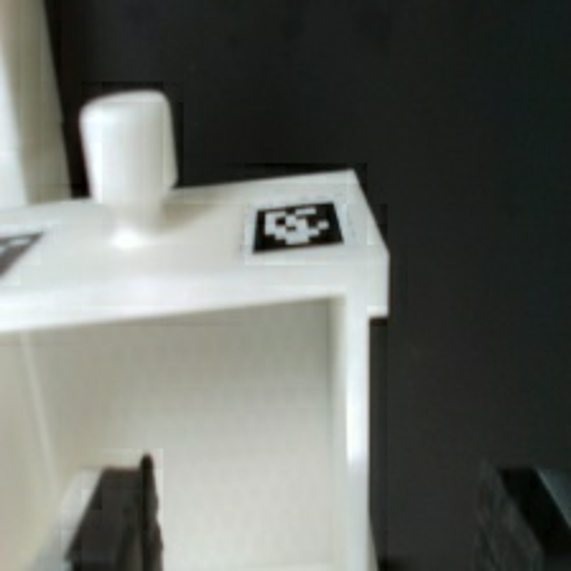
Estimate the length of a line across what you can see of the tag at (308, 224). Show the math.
Actual span ≈ 1.9 cm
Edge pixels: (256, 230), (337, 222)
Span in the image = √((337 − 256)² + (230 − 222)²) = 81 px
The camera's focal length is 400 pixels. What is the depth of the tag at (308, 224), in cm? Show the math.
Depth = focal length × actual span ÷ span in the image = 400 × 1.9 ÷ 81 = 9.4 cm
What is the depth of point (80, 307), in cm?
8.1
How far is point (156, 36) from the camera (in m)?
0.157
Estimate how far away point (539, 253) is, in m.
0.178
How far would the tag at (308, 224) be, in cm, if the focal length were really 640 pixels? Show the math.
Depth = focal length × actual span ÷ span in the image = 640 × 1.9 ÷ 81 = 15.0 cm
